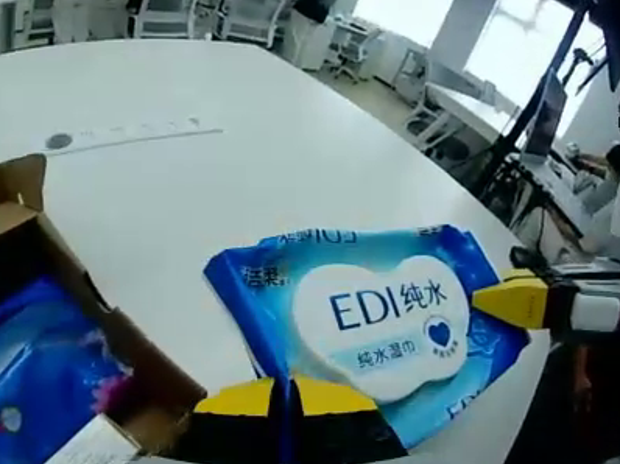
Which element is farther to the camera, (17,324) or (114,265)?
(114,265)

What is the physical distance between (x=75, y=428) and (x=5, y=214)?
0.17 metres

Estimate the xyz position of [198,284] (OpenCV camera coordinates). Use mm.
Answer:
(-96, 45, 271)

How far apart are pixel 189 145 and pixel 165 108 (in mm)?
127

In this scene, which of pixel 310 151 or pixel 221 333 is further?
pixel 310 151

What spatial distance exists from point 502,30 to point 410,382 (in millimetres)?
5227

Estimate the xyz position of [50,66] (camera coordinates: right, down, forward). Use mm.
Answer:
(-562, -370, 486)

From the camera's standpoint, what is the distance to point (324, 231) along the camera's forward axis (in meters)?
0.16

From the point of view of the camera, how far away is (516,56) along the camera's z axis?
346.6 centimetres

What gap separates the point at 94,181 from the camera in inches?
12.17

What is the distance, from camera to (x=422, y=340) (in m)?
0.15

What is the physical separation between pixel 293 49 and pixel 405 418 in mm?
3873

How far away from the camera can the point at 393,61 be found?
4.48 meters

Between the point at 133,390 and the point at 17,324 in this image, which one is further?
the point at 133,390

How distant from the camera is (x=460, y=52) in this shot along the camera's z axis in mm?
3960

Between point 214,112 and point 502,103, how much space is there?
4.46 meters

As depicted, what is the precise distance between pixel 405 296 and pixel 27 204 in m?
0.26

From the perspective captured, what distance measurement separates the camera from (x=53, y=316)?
5.62 inches

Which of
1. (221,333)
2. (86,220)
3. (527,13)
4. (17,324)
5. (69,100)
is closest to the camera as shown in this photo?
(17,324)

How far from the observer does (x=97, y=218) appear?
276 millimetres

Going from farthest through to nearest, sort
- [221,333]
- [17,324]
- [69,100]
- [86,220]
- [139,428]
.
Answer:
[69,100], [86,220], [221,333], [139,428], [17,324]

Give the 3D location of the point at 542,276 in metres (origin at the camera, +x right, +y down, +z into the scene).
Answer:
(0.148, 0.027, 0.169)

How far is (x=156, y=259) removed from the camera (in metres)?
0.27
